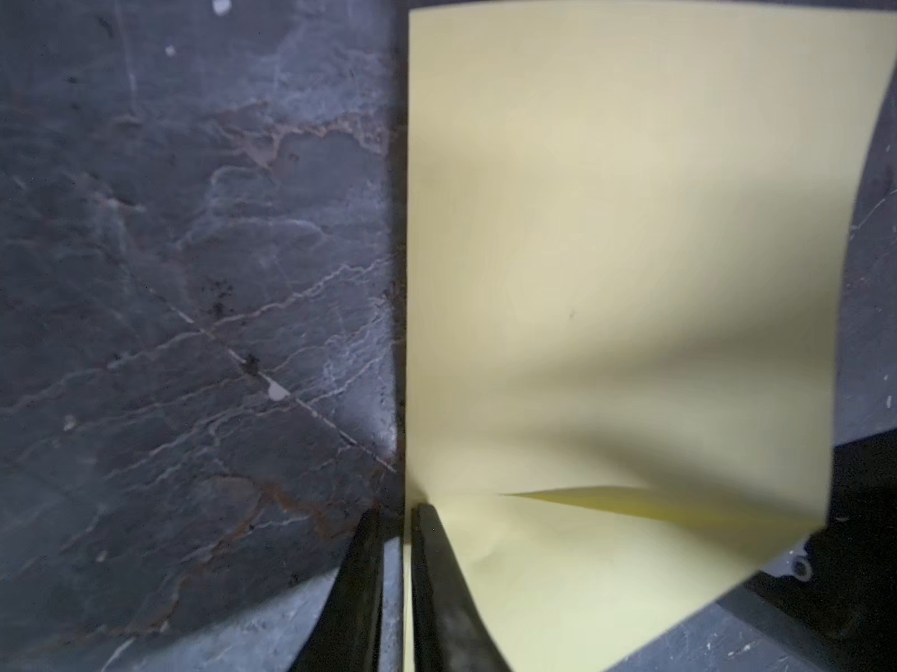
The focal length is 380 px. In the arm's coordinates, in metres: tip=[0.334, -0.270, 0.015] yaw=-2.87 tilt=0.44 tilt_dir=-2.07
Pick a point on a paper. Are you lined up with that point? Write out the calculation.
Paper: at (639, 145)
Going straight down, the gripper lands at: (390, 525)
Error right in the picture ≈ 0.055 m
Error up in the picture ≈ 0.087 m
Picture right, in the arm's axes = (cos(yaw), sin(yaw)) = (cos(-2.87), sin(-2.87)) = (-0.963, -0.268)
Picture up, in the arm's axes = (-sin(yaw), cos(yaw)) = (0.268, -0.963)
Move = error right × picture right + error up × picture up = 0.055 × (-0.963, -0.268) + 0.087 × (0.268, -0.963) = (-0.030, -0.099) m
Target = tip + move = (0.334, -0.270) + (-0.030, -0.099) = (0.304, -0.369) m
Distance to move = √((-0.030)² + (-0.099)²) = 0.103 m
Lined up (within 0.02 m)? 0.103 ≥ 0.02, so no
